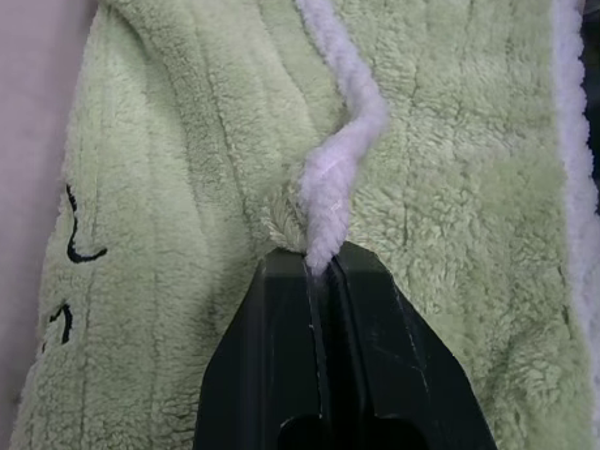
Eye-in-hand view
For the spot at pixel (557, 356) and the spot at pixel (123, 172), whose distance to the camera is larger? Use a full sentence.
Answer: From the camera's viewpoint, the farther of the spot at pixel (557, 356) and the spot at pixel (123, 172) is the spot at pixel (123, 172).
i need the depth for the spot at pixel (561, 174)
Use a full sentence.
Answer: In camera coordinates, the spot at pixel (561, 174) has a depth of 4.1in.
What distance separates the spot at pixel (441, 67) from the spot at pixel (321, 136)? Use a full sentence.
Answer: The spot at pixel (441, 67) and the spot at pixel (321, 136) are 1.3in apart.
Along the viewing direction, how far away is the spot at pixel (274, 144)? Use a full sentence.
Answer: The spot at pixel (274, 144) sits 4.4in from the camera.
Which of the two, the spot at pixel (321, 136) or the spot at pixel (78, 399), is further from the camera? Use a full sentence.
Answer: In this photo, of the spot at pixel (321, 136) and the spot at pixel (78, 399), the more distant one is the spot at pixel (321, 136).
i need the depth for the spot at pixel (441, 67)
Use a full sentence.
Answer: From the viewpoint of this photo, the spot at pixel (441, 67) is 4.7in away.
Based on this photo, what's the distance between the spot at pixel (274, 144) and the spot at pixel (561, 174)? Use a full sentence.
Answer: The distance of the spot at pixel (274, 144) from the spot at pixel (561, 174) is about 2.3in.
